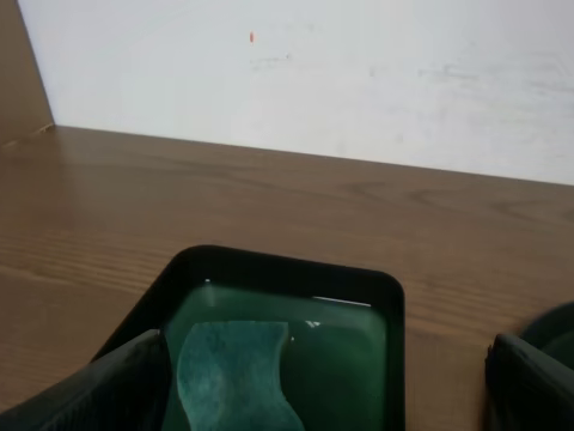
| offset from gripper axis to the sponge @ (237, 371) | 0.057 m left / 0.121 m down. |
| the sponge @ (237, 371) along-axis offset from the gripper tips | 0.103 m. |
